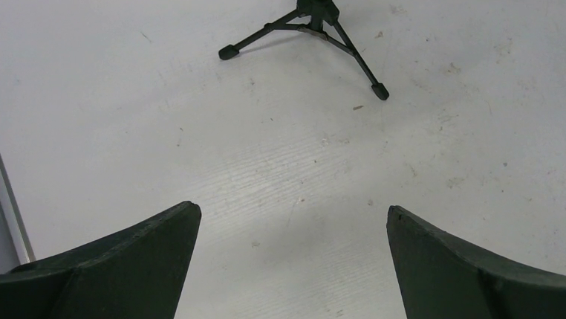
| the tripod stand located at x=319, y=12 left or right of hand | right |
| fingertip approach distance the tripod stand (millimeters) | 239 |
